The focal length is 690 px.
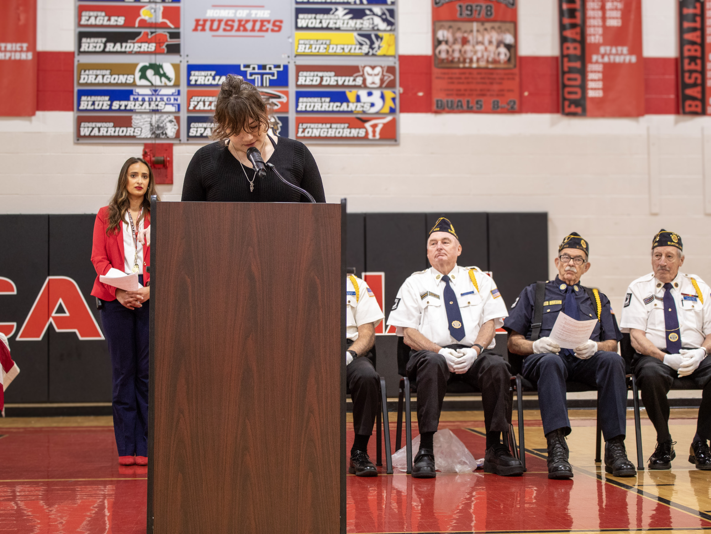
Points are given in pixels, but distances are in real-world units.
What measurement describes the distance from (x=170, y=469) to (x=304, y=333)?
1.56ft

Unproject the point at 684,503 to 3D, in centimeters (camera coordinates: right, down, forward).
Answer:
(136, 98, 287)

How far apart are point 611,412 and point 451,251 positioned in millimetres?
1205

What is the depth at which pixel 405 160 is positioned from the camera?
6.57m

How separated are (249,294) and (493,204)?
5103 mm

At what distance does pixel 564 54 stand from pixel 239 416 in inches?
230

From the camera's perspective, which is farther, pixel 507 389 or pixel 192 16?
pixel 192 16

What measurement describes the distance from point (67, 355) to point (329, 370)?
16.4 feet

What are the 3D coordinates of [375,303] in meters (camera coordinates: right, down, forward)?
(0.11, 0.20, 3.90)

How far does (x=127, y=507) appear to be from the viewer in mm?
2828

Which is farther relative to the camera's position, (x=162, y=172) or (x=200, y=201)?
(x=162, y=172)

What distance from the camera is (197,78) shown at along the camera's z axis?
6.37 metres

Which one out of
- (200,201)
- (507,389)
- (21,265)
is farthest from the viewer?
(21,265)

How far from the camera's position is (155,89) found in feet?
20.8

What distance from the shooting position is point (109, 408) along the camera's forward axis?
608 centimetres

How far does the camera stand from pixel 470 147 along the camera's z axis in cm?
661

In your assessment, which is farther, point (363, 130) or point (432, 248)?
point (363, 130)

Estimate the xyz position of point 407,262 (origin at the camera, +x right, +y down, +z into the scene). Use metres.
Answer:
(0.47, -0.04, 6.30)

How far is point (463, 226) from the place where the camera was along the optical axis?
6.38 metres

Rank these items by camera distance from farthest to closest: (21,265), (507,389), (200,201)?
(21,265), (507,389), (200,201)

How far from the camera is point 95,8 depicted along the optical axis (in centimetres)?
634

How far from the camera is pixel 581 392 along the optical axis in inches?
254

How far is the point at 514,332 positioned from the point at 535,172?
3098 millimetres
